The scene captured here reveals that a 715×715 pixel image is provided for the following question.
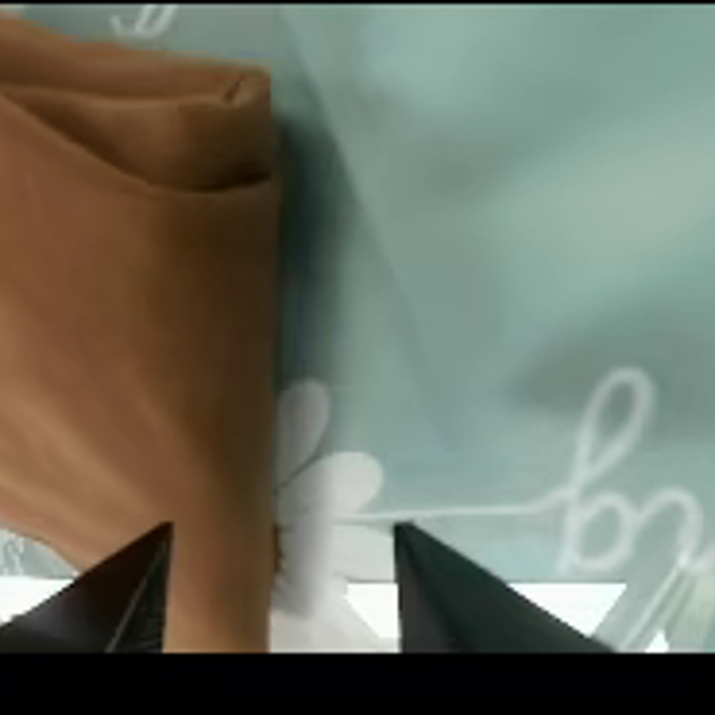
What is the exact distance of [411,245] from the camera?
171 millimetres

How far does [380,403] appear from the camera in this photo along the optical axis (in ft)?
0.628

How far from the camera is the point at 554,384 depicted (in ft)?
0.538

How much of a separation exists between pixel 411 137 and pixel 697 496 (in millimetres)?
79

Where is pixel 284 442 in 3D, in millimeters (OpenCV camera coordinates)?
(-18, 21, 215)

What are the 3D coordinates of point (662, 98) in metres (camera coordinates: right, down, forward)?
(0.044, -0.038, 0.135)

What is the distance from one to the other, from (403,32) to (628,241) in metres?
0.052

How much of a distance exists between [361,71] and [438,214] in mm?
29

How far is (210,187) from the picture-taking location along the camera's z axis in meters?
0.182

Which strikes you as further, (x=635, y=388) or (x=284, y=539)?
(x=284, y=539)

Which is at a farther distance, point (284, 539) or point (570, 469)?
point (284, 539)

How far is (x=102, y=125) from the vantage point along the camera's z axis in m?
0.188

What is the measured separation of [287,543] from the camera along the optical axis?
23.0 cm

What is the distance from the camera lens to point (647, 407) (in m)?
0.155

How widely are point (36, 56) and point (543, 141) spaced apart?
120mm

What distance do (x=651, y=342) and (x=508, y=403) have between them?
3.1 cm

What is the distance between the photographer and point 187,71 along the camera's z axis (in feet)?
0.595

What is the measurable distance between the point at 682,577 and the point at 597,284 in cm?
5.6

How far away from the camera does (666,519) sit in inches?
6.35

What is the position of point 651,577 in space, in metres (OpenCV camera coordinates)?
(0.054, 0.041, 0.168)
